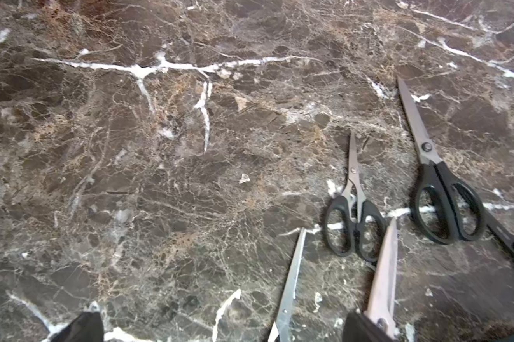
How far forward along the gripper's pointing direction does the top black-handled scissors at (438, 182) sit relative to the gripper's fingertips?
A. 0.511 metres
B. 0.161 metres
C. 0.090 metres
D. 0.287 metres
B. 0.161 metres
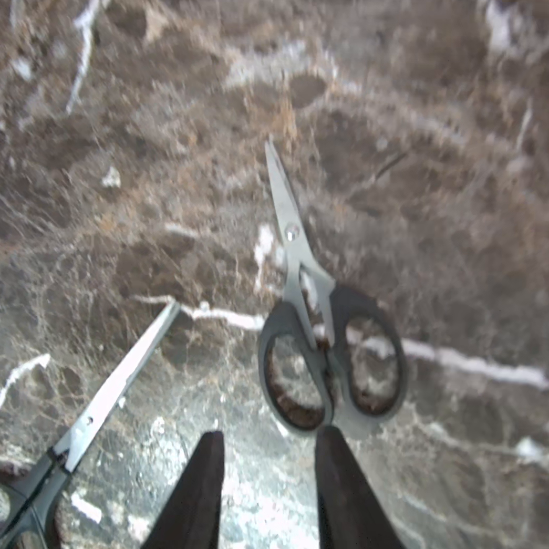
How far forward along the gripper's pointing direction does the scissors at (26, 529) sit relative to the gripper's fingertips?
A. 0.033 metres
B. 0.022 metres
A. 0.033 metres
